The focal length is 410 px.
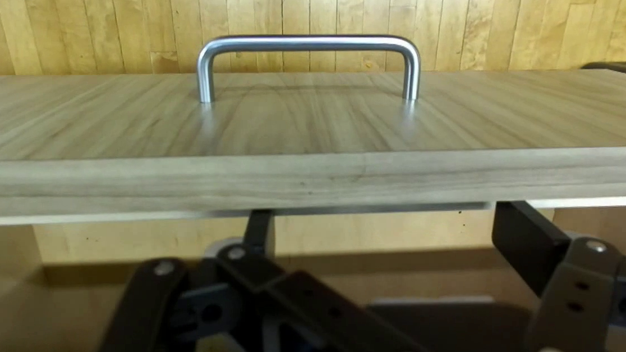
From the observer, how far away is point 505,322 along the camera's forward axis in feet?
0.303

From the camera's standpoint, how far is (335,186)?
146mm

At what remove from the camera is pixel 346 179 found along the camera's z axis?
0.145 m

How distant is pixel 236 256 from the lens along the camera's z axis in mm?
115

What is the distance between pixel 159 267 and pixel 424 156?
0.306ft

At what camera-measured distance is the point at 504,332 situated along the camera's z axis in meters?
0.089

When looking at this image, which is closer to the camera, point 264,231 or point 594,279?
point 594,279

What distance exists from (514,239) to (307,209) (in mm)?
74

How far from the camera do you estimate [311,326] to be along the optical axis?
0.272 feet

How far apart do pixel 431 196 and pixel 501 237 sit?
0.033 metres

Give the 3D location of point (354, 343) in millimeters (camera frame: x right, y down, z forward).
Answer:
(7, 31, 76)

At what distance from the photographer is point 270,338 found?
100mm

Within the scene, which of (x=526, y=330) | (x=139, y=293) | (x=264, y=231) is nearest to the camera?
(x=526, y=330)

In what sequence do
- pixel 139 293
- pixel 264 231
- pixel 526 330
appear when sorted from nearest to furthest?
pixel 526 330 < pixel 139 293 < pixel 264 231

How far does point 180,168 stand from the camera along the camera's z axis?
141mm

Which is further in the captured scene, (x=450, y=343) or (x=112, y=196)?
(x=112, y=196)

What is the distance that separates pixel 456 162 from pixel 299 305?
86mm

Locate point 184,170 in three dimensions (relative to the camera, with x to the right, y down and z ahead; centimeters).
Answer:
(-4.4, -0.2, 14.1)

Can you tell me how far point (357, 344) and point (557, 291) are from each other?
50 mm

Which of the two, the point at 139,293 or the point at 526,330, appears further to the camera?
the point at 139,293

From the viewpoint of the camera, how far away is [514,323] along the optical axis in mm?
92

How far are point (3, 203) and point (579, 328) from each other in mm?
171

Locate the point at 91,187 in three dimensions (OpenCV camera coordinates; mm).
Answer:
(-77, 4, 141)
